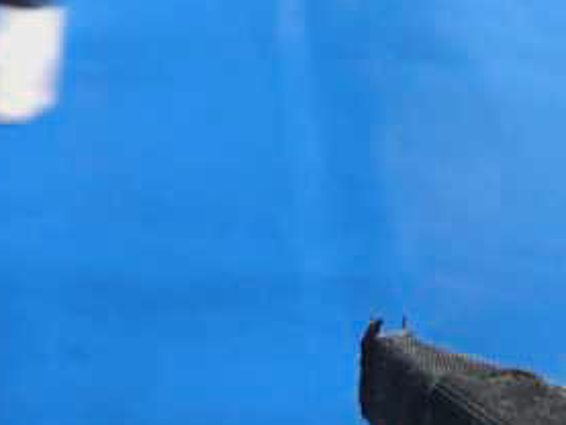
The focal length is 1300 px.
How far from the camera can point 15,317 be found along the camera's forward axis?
0.396 meters

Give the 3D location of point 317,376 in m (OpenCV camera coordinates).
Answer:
(0.011, 0.050, 0.395)

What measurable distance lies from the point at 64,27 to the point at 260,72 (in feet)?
0.238

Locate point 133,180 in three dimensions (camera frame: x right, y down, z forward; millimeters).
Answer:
(-49, -11, 431)

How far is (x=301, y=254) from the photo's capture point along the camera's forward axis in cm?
42.1

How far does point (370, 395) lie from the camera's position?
0.161 metres

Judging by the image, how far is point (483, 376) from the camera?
139 mm

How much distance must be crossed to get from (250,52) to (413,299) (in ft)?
0.373

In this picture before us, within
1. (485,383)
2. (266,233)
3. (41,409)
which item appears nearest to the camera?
(485,383)

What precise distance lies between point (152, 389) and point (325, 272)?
0.070 meters

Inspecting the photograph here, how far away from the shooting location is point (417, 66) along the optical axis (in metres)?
0.474

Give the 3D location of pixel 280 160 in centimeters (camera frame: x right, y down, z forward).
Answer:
(-0.1, -1.7, 44.3)

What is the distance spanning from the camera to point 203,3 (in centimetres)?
48.2

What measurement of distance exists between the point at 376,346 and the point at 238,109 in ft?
0.984

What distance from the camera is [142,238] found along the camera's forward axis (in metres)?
0.418

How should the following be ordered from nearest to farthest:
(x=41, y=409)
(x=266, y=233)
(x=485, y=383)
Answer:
(x=485, y=383) < (x=41, y=409) < (x=266, y=233)

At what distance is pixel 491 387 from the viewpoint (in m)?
0.135

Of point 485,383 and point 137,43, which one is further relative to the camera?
point 137,43

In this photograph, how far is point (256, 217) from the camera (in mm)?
428

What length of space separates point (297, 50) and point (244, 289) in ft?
0.341

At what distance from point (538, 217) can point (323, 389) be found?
98mm
